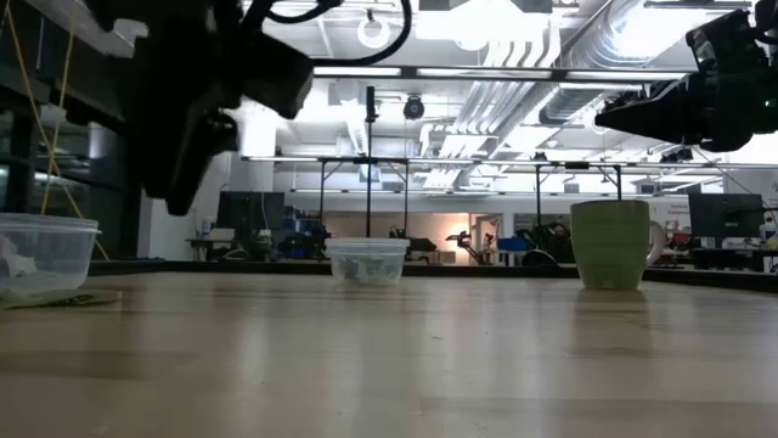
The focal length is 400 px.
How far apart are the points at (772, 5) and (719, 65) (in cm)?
9.1
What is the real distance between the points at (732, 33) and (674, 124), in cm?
8.4
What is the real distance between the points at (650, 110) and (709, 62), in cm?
6.4
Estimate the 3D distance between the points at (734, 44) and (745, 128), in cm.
8.4
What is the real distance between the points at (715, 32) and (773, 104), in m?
0.083
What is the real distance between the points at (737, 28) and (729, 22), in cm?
1.1
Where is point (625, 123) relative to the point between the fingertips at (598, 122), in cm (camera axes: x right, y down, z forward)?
1.9, 0.5, -1.7
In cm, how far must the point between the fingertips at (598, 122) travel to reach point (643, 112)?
4.2
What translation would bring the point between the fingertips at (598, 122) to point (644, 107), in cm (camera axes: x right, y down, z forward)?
3.1, -0.7, -3.0
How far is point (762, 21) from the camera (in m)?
0.334
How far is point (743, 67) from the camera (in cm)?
35.9
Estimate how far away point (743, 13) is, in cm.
34.5
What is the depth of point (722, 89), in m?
0.315
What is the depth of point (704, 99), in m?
0.369
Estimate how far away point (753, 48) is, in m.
0.341
